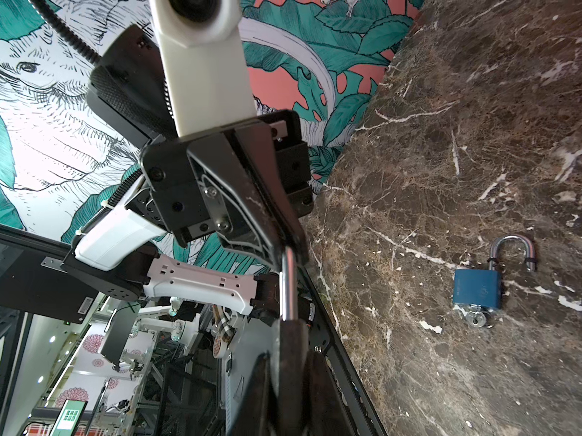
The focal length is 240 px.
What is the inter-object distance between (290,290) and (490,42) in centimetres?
53.8

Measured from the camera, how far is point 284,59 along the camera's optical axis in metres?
0.635

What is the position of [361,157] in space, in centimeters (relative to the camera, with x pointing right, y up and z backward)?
(17.0, 13.6, -60.5)

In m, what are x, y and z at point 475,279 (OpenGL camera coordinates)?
(0.213, -0.067, -0.284)

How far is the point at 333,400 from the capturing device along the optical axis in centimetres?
6.5

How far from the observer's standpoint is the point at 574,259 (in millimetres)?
234

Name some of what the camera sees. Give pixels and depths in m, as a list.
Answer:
- padlock (477,289): 0.279 m

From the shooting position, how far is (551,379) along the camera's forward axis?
21.6cm

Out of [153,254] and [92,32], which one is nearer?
[153,254]

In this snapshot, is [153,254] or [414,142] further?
[414,142]

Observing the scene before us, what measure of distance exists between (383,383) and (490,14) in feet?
1.918

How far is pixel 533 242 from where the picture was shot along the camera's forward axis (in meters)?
0.265

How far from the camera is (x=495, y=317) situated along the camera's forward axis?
0.880 feet

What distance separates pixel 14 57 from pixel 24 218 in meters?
0.351

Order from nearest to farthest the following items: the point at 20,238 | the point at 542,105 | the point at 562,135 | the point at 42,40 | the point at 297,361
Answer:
the point at 297,361
the point at 562,135
the point at 542,105
the point at 42,40
the point at 20,238

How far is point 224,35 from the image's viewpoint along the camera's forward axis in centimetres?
11.2

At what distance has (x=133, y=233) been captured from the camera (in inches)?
11.68

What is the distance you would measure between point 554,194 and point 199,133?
35.6 centimetres
